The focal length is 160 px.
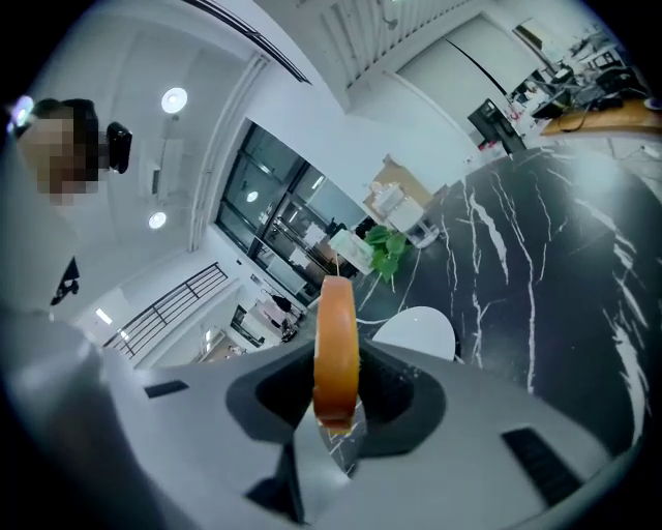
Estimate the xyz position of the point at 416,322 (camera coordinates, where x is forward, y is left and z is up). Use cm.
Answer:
(21.7, -12.5, -9.2)

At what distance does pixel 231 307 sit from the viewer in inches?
201.42

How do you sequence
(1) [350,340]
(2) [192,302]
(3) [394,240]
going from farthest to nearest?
(2) [192,302]
(3) [394,240]
(1) [350,340]

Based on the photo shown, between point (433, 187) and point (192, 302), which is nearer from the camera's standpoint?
point (433, 187)

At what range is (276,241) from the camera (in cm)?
409.8

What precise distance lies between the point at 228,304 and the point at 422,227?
6.07m

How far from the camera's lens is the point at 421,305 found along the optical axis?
0.785 ft

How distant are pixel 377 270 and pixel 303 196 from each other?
349.7 centimetres

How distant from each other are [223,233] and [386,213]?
17.852 feet

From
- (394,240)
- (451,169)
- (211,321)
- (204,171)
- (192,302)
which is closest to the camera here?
(394,240)

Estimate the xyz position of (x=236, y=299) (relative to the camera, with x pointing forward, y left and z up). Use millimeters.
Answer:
(5153, 3659, -1354)

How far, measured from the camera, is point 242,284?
15.331 ft

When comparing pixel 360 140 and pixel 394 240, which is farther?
pixel 360 140

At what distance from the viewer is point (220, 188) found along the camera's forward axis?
11.913 ft

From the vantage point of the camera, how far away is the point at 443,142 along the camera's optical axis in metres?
2.01

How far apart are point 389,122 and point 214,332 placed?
8.01 meters

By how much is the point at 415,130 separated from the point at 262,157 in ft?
11.35

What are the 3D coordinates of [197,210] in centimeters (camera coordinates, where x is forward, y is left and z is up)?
(356.5, 403.3, 153.0)

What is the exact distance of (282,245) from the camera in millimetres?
4107

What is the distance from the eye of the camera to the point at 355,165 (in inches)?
104.86

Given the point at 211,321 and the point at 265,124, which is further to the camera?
the point at 211,321

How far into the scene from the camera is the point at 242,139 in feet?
9.99

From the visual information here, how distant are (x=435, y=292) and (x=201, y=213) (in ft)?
18.82
